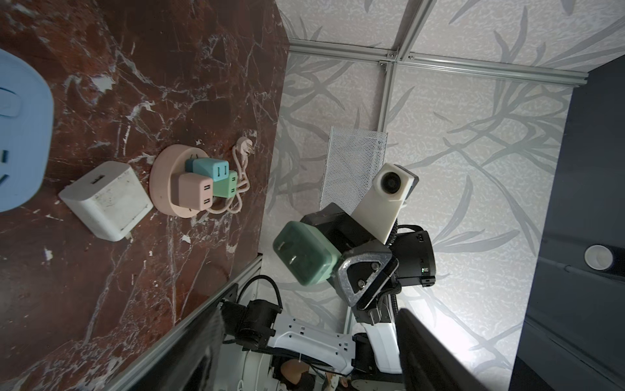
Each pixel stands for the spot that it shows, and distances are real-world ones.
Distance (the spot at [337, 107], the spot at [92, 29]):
68.7 centimetres.
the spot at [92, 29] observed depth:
20.1 centimetres.
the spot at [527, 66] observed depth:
69.8 centimetres.
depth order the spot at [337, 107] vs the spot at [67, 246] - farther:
The spot at [337, 107].
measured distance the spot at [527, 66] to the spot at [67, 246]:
112.9 centimetres.
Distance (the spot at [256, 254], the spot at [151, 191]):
53.2 centimetres.
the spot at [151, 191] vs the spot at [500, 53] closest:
The spot at [151, 191].
